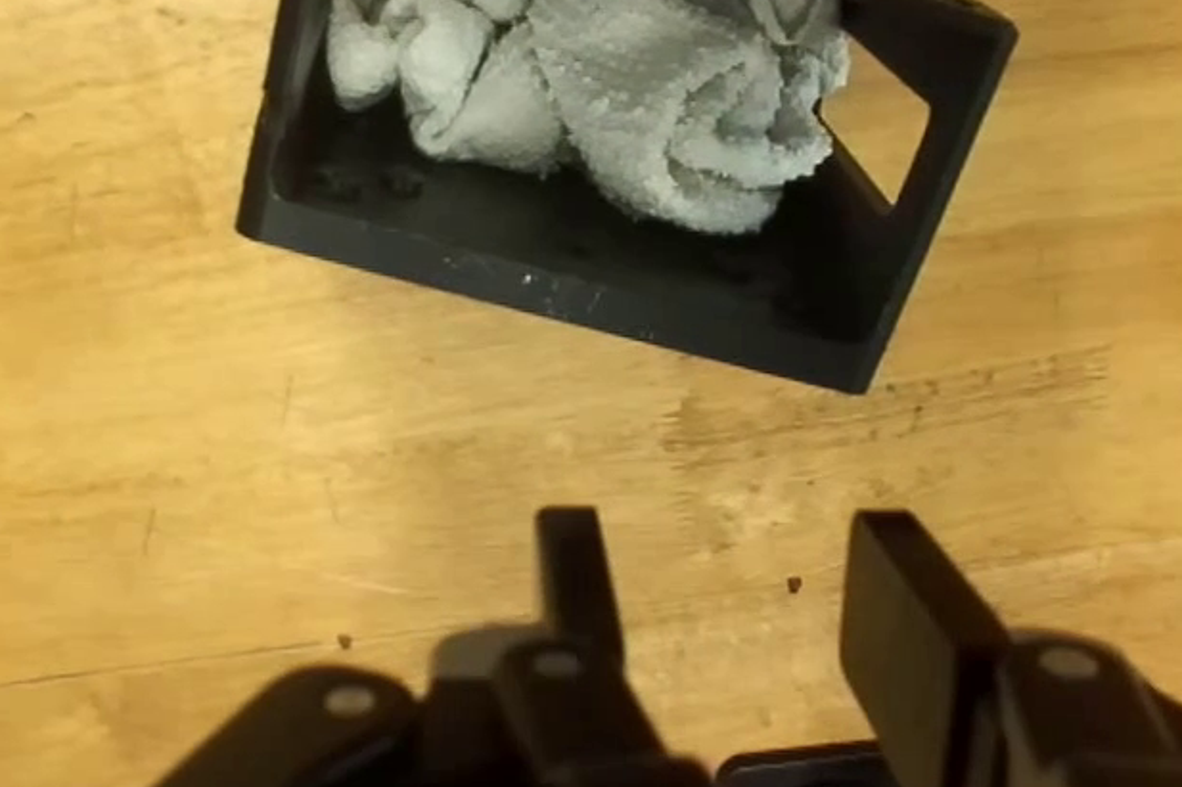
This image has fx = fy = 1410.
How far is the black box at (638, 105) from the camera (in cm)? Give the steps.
Physical span: about 13.4 cm
Endpoints: (280, 8), (951, 190)
Span in the image = sqrt((951 - 280)^2 + (190 - 8)^2) = 695 px
Depth = focal length * physical span / span in the image = 1410 * 13.4 / 695 = 27.2 cm
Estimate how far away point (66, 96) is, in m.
0.405
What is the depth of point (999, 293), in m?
0.424
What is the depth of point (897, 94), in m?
0.399
